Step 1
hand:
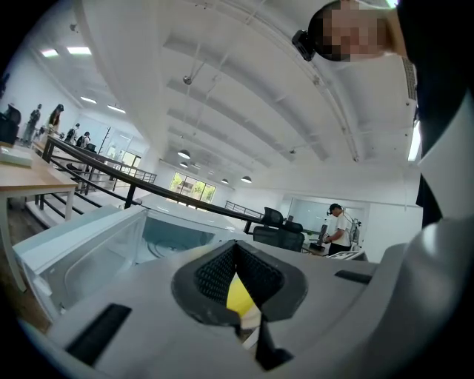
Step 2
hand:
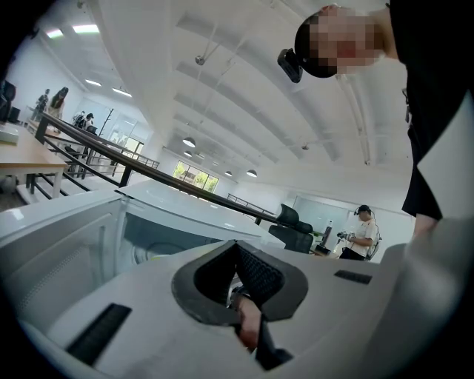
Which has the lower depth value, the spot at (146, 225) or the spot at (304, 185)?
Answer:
spot at (146, 225)
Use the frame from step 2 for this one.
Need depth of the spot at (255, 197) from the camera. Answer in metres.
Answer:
5.36
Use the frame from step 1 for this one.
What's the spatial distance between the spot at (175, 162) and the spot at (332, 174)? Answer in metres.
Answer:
7.35
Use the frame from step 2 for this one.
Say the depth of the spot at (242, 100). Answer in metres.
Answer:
2.96
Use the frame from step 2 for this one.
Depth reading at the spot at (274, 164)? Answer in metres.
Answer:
5.63
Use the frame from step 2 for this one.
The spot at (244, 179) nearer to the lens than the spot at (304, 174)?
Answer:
Nope.
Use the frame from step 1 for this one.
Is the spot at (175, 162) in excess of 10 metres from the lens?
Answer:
Nope.
